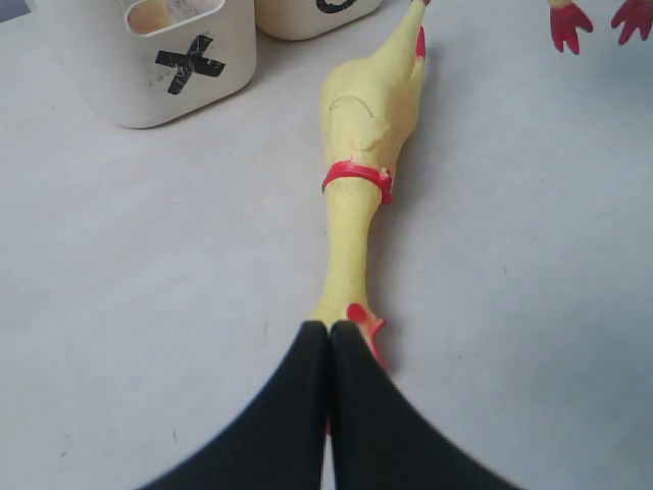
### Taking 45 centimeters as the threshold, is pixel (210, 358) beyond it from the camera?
No.

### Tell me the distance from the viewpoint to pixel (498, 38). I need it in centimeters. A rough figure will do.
It's about 54 centimeters away.

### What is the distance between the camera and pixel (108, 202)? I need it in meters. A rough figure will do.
Maybe 0.40 meters.

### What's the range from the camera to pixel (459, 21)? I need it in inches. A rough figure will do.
Somewhere near 22 inches.

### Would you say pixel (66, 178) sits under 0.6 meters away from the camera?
Yes.

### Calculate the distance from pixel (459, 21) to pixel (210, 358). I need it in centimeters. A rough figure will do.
Just about 45 centimeters.

